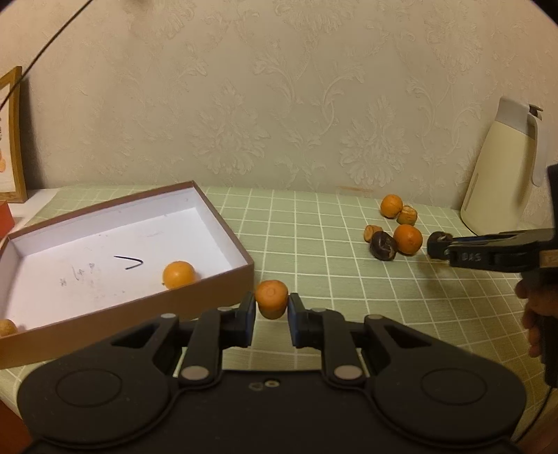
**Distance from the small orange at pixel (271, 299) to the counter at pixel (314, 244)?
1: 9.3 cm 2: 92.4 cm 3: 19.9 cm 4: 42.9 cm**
3

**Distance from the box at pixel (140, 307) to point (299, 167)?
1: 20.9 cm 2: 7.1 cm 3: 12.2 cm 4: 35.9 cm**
4

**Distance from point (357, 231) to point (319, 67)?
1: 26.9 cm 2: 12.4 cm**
1

